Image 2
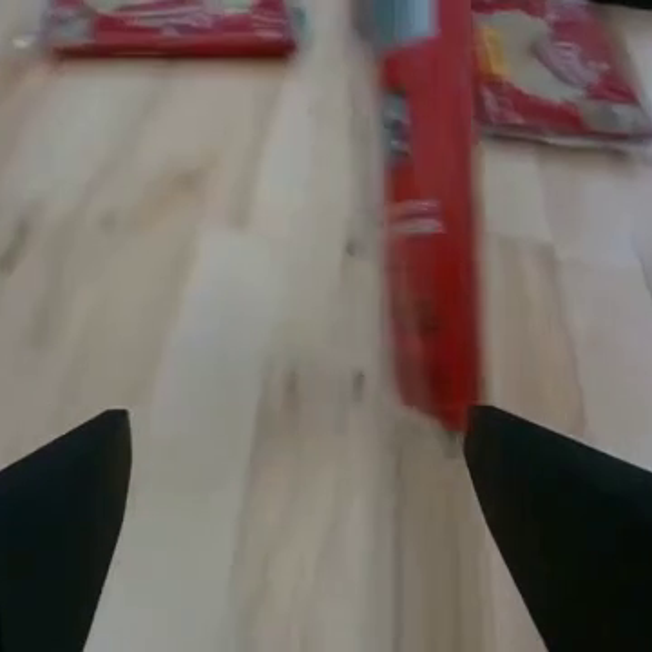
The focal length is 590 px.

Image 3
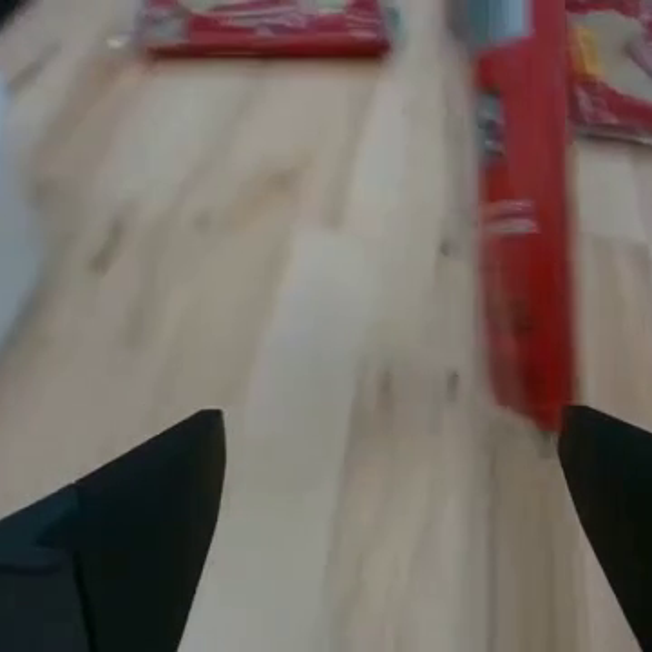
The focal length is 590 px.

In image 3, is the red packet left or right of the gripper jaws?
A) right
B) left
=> B)
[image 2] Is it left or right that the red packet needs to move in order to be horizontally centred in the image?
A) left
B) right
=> B)
